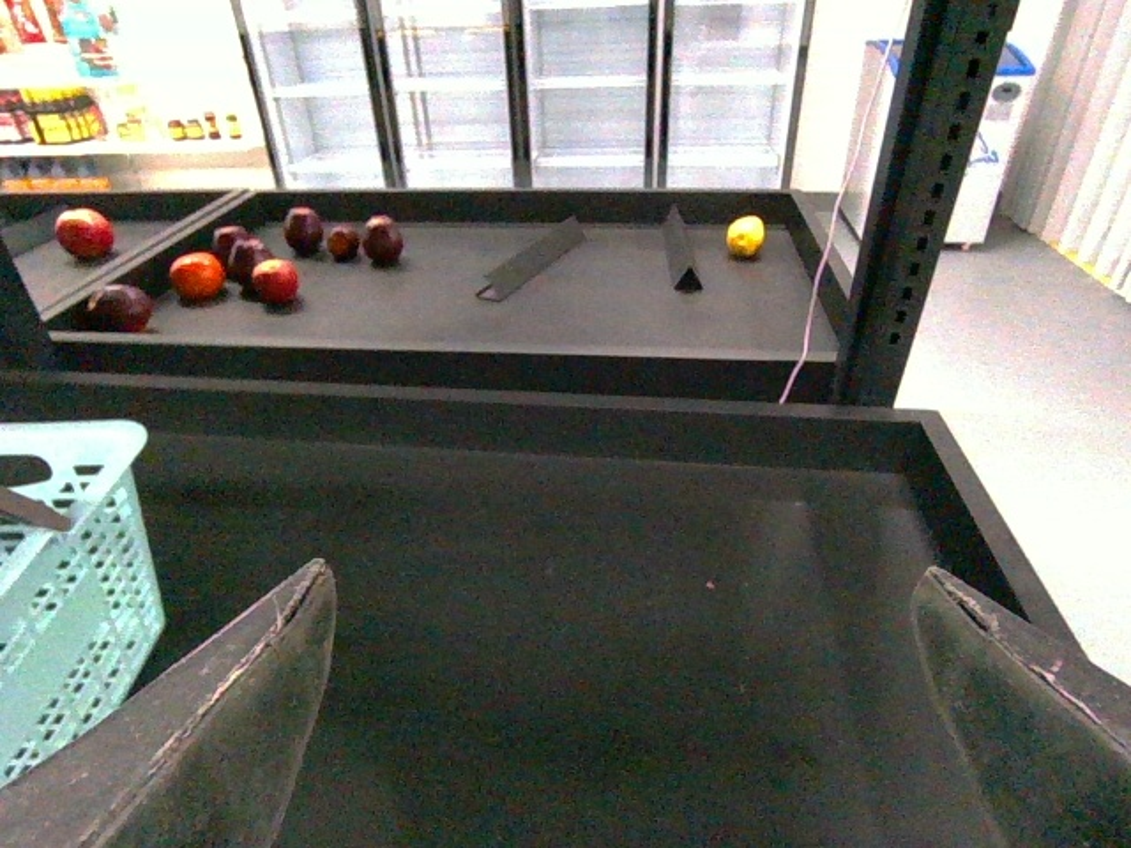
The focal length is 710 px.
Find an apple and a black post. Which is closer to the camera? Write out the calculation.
Apple: at (83, 234), depth ≈ 141.7 cm
Black post: at (956, 36), depth ≈ 57.8 cm
Compare the depths: 57.8 < 141.7
Answer: black post
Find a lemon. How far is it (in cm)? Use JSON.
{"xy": [748, 230], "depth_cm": 132.8}
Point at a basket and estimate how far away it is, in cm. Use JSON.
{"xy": [80, 599], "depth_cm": 48.0}
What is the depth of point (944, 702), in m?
0.094
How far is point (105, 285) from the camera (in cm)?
112.3
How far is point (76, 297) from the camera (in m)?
1.092
